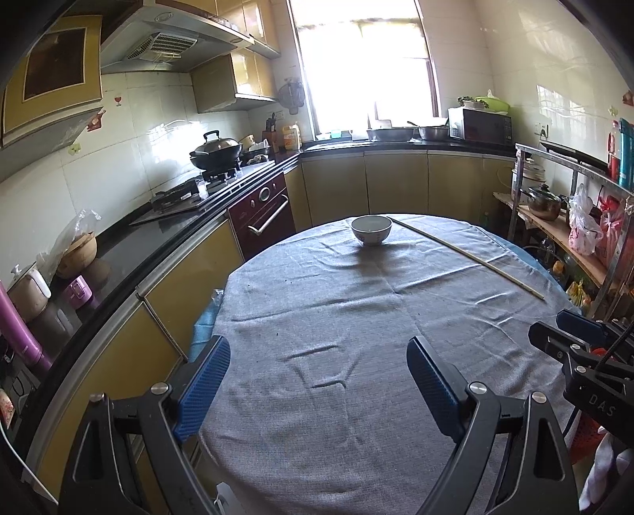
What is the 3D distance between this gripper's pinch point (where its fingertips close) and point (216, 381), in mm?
59

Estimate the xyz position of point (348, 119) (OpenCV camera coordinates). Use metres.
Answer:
(0.287, -1.354, 1.838)

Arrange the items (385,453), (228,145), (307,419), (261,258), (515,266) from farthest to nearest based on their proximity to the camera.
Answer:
1. (228,145)
2. (261,258)
3. (515,266)
4. (307,419)
5. (385,453)

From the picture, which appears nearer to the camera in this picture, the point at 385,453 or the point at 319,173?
the point at 385,453

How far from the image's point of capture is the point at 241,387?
35.3 cm

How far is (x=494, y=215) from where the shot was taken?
1.368 meters

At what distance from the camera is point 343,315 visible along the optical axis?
46.0cm

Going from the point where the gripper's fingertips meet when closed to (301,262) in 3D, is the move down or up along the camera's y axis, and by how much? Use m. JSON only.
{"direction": "up", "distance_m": 0.062}

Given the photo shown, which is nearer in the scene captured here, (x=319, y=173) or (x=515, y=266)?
(x=515, y=266)

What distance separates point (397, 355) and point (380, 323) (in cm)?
7.8

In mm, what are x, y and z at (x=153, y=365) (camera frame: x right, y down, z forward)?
(-375, 215, 437)

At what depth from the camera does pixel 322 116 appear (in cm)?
186.8

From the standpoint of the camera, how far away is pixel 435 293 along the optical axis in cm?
46.0

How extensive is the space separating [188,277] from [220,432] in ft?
1.393

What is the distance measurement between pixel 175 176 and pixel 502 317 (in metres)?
1.519

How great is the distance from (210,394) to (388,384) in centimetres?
30.3

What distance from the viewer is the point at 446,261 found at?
543mm

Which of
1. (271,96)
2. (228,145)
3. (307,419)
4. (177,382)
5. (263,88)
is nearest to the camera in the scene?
(177,382)

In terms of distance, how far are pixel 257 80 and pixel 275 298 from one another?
1.727 meters

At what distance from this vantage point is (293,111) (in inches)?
70.25

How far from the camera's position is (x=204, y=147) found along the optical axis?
1.049 meters

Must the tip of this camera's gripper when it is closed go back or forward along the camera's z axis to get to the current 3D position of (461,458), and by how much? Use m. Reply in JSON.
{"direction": "back", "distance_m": 0.090}

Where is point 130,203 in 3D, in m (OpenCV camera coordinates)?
(-0.863, -0.321, 0.858)

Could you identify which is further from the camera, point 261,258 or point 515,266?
point 261,258

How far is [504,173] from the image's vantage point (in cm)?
120.3

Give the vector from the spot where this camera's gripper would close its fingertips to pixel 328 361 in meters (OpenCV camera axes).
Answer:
(0.019, 0.109, 0.246)

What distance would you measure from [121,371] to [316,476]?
0.422 m
